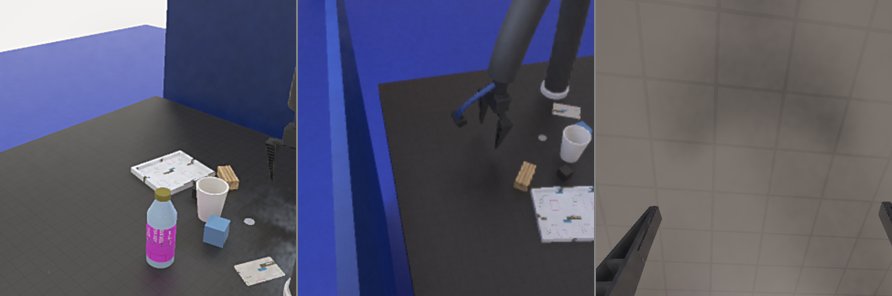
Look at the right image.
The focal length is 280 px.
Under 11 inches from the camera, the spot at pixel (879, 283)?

yes

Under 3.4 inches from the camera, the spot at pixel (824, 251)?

no

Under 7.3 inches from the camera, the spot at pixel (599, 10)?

yes

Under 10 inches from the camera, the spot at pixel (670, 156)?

yes

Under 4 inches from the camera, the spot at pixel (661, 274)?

no

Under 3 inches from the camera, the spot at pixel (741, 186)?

no

